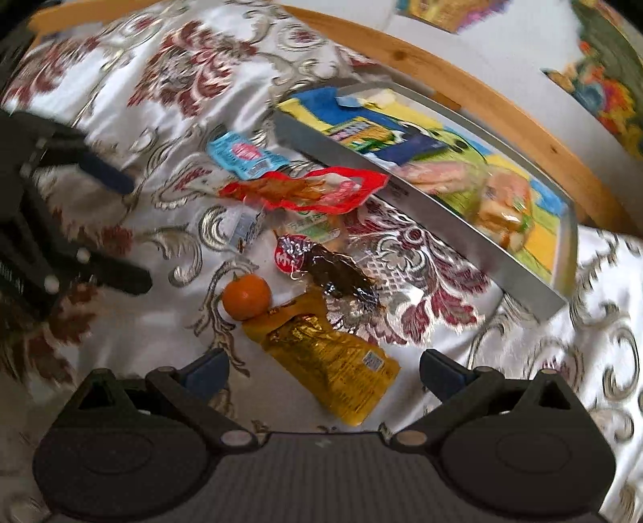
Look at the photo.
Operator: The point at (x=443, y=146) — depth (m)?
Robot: 0.332
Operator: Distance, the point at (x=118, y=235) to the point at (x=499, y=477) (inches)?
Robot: 11.1
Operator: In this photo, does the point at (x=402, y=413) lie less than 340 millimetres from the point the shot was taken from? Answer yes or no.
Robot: yes
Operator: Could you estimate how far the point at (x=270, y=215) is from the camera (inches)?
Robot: 8.6
